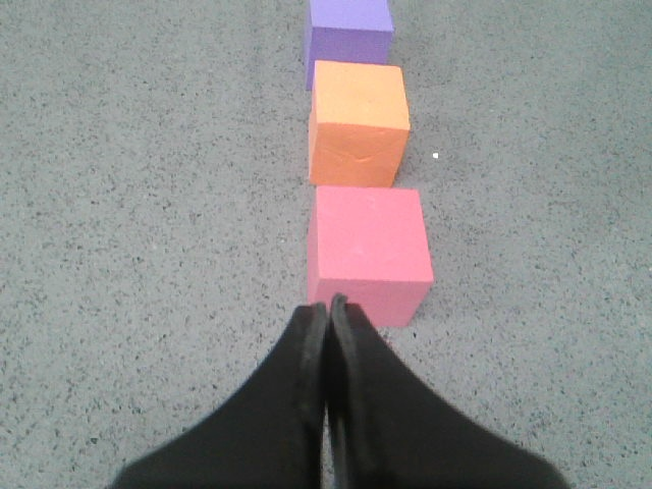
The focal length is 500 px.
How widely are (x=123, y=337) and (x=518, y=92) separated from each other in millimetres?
363

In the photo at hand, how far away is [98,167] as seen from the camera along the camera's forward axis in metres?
0.340

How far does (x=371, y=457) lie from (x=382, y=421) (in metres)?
0.010

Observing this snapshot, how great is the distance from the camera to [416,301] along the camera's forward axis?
26.5cm

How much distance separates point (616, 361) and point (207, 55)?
36.9 centimetres

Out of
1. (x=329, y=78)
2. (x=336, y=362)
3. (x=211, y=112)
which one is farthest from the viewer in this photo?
(x=211, y=112)

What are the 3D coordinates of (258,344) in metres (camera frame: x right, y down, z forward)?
(-0.039, 0.068, 0.283)

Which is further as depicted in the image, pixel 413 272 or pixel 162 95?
pixel 162 95

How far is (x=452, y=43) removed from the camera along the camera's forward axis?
1.523 ft

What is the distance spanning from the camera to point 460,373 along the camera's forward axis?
287mm

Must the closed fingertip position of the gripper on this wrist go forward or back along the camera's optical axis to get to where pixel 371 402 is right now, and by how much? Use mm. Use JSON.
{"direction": "back", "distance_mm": 45}

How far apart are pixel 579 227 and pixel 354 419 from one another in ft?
1.115

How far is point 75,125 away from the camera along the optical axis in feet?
1.175

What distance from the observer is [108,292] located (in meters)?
0.291

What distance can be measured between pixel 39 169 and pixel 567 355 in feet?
1.160

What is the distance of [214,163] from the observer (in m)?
0.353

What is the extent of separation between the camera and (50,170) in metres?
0.334

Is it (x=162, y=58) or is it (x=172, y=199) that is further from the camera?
(x=162, y=58)

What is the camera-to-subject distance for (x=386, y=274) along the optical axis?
248 millimetres

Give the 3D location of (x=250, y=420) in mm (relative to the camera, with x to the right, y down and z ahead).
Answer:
(-10, 26, 67)

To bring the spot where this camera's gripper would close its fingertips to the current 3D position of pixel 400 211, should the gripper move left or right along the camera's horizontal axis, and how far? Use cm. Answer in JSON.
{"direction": "right", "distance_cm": 4.0}

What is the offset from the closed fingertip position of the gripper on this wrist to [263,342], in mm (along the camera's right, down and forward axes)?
(-35, 34, 168)

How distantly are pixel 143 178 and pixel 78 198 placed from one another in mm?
41

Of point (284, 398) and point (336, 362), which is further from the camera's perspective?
point (336, 362)

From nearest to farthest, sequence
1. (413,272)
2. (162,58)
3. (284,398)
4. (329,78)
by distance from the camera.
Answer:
(284,398) < (413,272) < (329,78) < (162,58)

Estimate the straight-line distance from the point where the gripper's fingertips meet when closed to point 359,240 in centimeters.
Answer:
14.4

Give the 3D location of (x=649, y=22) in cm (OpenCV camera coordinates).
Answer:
(33.4, -20.8, 52.4)
